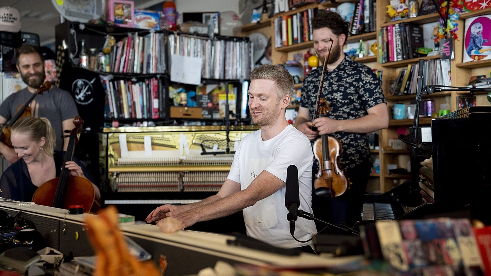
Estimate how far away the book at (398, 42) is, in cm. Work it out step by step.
Edges: (397, 23), (399, 60)
True size ≈ 35.5 cm
Apparent size = √((399 - 397)² + (60 - 23)²) = 37 px
Focal length ≈ 470 px
Distance = focal length × true size / apparent size = 470 × 35.5 / 37 = 450.9 cm
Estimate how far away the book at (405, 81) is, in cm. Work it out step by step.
Edges: (410, 64), (400, 94)
True size ≈ 30.6 cm
Apparent size = √((410 - 400)² + (94 - 64)²) = 32 px
Distance = focal length × true size / apparent size = 470 × 30.6 / 32 = 449.4 cm
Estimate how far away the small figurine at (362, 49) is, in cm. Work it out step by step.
Edges: (361, 39), (361, 57)
True size ≈ 19.4 cm
Apparent size = 57 - 39 = 18 px
Distance = focal length × true size / apparent size = 470 × 19.4 / 18 = 506.6 cm
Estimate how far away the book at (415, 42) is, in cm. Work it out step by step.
Edges: (413, 23), (416, 57)
True size ≈ 32.1 cm
Apparent size = √((416 - 413)² + (57 - 23)²) = 34 px
Distance = focal length × true size / apparent size = 470 × 32.1 / 34 = 443.7 cm
